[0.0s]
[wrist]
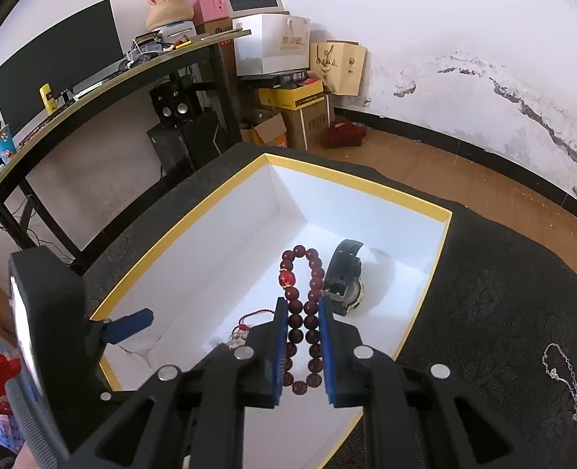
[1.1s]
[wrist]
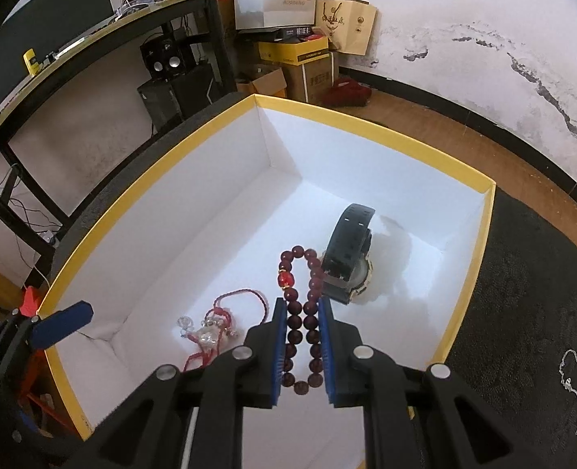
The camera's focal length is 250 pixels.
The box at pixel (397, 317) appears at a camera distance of 0.19 meters.
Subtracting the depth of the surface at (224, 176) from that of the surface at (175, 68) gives 0.50 meters.
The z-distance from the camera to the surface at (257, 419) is 0.16 meters.
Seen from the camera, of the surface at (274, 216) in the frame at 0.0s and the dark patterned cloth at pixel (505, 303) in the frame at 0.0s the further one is the surface at (274, 216) in the frame at 0.0s.
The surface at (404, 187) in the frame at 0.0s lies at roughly 0.40 meters from the camera.
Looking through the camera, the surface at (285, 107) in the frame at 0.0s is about 1.17 meters away.
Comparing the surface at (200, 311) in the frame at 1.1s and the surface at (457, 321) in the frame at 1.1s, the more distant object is the surface at (200, 311) in the frame at 1.1s.
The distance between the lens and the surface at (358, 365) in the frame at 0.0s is 0.07 meters.
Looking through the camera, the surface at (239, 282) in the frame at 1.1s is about 0.23 meters away.
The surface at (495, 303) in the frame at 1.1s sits 0.18 meters from the camera.
